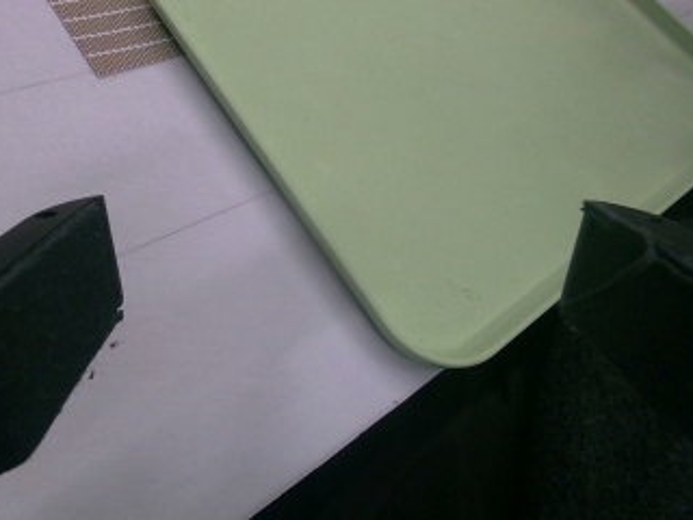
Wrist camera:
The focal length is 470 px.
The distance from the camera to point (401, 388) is 19.3 cm.
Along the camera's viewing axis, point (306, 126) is 23.3 cm out.
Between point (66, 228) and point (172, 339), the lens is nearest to point (66, 228).
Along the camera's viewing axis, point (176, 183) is 19.9 cm out.
